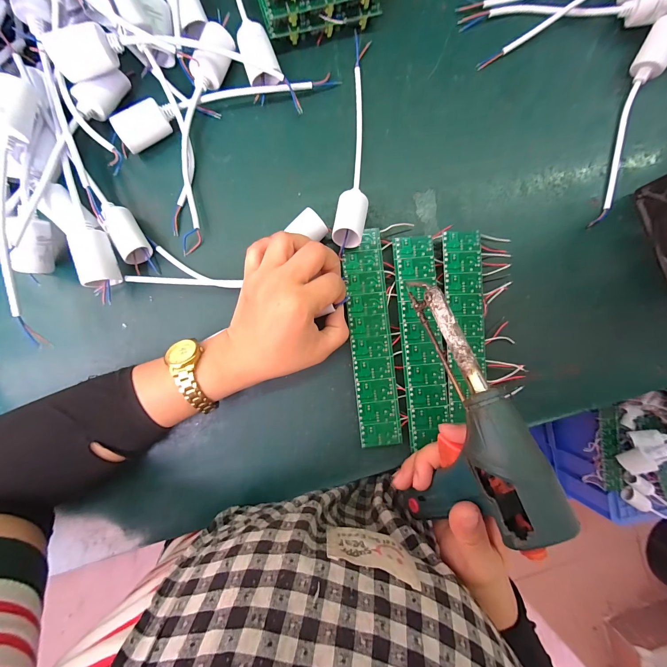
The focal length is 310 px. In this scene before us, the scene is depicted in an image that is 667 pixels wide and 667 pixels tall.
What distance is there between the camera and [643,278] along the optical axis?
0.319 m

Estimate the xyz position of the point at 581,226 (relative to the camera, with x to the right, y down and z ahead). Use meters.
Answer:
(0.254, -0.110, 0.313)

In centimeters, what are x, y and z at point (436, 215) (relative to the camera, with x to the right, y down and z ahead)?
(10.3, -11.9, 30.7)

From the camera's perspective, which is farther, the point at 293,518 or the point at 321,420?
the point at 321,420

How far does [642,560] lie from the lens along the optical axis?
119.8cm

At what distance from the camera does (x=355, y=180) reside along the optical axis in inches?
11.40

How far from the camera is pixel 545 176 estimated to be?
1.032 feet

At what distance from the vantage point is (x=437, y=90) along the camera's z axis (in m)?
0.311

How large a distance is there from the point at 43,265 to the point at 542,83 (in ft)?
1.684

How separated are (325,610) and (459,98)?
1.423 feet

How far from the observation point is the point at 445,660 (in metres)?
0.161

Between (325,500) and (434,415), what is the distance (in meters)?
0.124

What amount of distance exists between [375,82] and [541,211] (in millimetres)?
212

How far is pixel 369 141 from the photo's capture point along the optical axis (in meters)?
0.303

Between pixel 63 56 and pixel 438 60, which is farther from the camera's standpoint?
pixel 438 60

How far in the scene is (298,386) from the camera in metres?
0.294

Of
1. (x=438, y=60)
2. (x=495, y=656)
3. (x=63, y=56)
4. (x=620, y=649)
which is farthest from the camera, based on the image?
(x=620, y=649)

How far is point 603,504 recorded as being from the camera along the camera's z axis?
65.9 cm

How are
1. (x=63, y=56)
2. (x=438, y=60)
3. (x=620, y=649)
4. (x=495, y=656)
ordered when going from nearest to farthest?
(x=495, y=656)
(x=63, y=56)
(x=438, y=60)
(x=620, y=649)

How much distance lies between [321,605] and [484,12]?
1.708 feet

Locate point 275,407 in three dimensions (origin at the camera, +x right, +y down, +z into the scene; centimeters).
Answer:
(-5.6, 7.0, 29.3)

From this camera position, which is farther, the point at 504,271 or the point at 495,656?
the point at 504,271

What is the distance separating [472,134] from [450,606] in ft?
1.284
